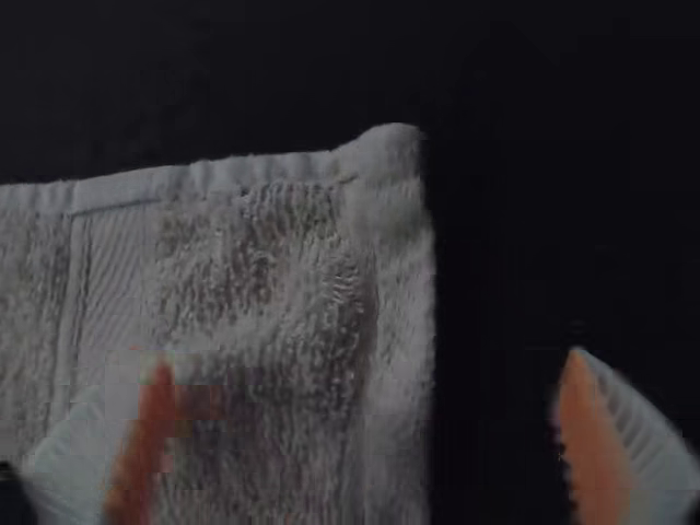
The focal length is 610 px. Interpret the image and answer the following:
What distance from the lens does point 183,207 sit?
136 millimetres

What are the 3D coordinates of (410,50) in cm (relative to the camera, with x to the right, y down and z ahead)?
(1.4, -5.9, 14.8)

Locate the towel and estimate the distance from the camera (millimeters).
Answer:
[264,296], 127 millimeters

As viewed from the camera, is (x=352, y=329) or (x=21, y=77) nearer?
(x=352, y=329)

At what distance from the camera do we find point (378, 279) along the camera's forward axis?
126 mm

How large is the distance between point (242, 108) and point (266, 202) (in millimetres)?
34

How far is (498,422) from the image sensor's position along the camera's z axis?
0.119 m

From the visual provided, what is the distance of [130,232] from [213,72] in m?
0.051

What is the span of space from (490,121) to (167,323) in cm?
8.9

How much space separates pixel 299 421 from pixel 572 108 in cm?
9.9

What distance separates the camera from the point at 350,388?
12.1 centimetres

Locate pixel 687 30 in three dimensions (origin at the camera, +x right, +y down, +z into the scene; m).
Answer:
(0.100, -0.075, 0.141)

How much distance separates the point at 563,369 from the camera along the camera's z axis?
0.120m

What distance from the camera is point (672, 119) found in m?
0.134

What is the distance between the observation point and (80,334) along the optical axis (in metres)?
0.132

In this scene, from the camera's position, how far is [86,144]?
0.499 feet

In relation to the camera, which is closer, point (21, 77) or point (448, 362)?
point (448, 362)
